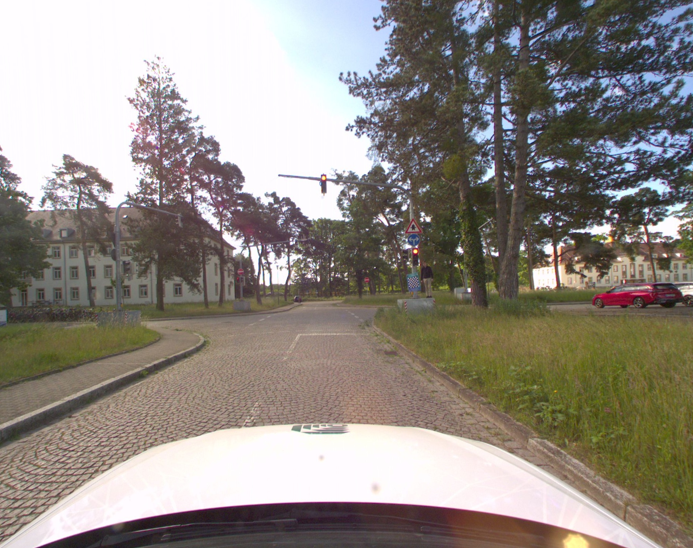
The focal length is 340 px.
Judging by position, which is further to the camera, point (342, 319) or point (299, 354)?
point (342, 319)

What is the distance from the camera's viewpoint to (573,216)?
17836mm

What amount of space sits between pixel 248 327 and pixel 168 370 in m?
9.63

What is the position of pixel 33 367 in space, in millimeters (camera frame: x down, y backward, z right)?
(1907, -6419, -6482)

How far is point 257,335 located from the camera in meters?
13.3

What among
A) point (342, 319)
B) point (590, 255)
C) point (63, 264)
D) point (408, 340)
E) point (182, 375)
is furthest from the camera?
point (63, 264)

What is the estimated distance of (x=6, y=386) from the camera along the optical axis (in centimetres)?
532

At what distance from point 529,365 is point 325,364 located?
3873mm

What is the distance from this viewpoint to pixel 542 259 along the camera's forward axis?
77.2m

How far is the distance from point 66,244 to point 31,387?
64.3 metres

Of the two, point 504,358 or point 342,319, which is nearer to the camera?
point 504,358

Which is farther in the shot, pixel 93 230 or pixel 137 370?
pixel 93 230

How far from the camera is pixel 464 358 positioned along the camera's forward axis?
6.32m

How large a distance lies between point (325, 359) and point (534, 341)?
4.16 m

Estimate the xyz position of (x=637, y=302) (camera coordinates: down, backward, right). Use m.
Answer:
(1.64, -21.04, 16.25)

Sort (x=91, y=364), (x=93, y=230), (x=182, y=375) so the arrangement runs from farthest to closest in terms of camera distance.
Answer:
1. (x=93, y=230)
2. (x=91, y=364)
3. (x=182, y=375)

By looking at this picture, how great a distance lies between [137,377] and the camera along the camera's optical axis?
6.68 m

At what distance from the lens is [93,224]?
150 feet

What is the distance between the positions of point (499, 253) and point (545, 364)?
13284mm

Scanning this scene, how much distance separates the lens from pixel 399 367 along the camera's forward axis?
7.32 metres

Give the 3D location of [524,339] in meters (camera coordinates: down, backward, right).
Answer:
(1.16, -6.30, 3.07)

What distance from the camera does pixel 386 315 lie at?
14714 millimetres

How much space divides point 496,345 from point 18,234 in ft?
118
